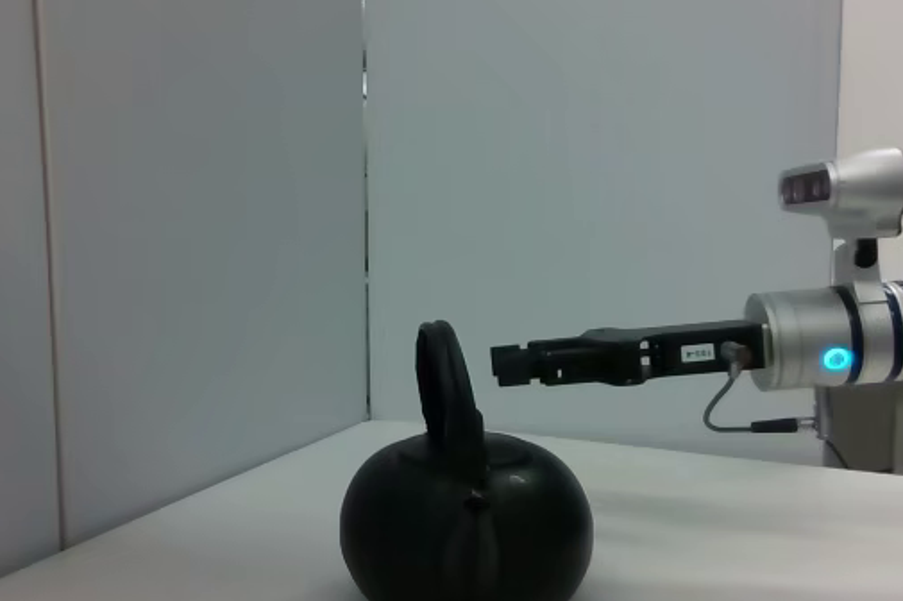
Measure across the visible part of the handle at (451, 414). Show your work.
Actual span ~ 8.1 cm
Edge pixels: (429, 325), (468, 479)
Span in pixels = sqrt((468 - 429)**2 + (479 - 325)**2) = 159 px
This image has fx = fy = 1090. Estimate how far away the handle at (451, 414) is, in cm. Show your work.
Distance = focal length * actual span / span in pixels = 1090 * 8.1 / 159 = 55.5 cm
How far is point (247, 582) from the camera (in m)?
0.628
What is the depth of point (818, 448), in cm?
86.2
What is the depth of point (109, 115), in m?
0.699
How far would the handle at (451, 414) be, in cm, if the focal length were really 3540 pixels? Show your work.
Distance = focal length * actual span / span in pixels = 3540 * 8.1 / 159 = 180.3 cm
